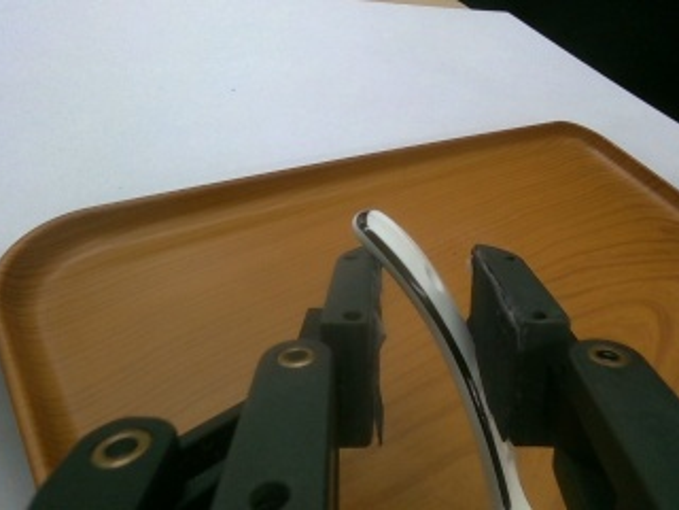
Prompt: Quick one: depth of point x=654, y=243?
[A] 26.7 centimeters
[B] 55.3 centimeters
Response: A

Prompt: In terms of distance from the camera, by what margin does point x=478, y=147 exceed point x=134, y=177?
[A] 8.4 centimeters
[B] 18.0 centimeters
Response: A

Prompt: Looking at this photo, would you say point x=189, y=71 is nearer to the camera than point x=518, y=430?
[A] Yes
[B] No
Response: B

Prompt: What is the distance between the camera and point x=552, y=362?
[A] 10.4 centimeters
[B] 3.4 centimeters
[C] 7.1 centimeters
[D] 4.9 centimeters
Response: C

Prompt: Can you estimate how far point x=563, y=457 is from point x=518, y=430?
Response: 0.8 centimeters

Prompt: How far does point x=563, y=457 lie from the point of view of this shot?
[A] 4.4 centimeters
[B] 2.9 centimeters
[C] 6.9 centimeters
Response: C

